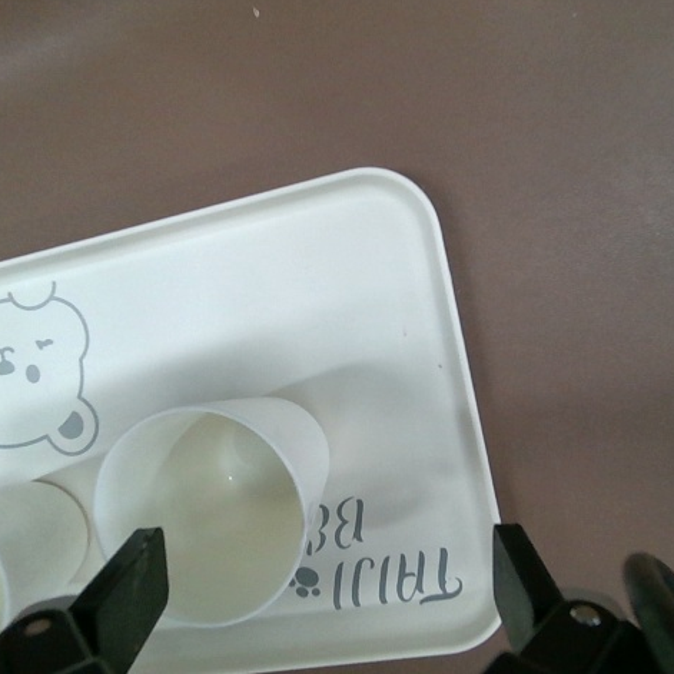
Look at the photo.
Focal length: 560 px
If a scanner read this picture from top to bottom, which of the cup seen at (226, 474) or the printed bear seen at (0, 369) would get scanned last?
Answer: The cup
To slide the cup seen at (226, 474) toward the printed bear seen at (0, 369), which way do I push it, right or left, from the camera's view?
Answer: Left
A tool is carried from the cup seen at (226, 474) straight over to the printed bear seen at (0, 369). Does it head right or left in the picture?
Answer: Left
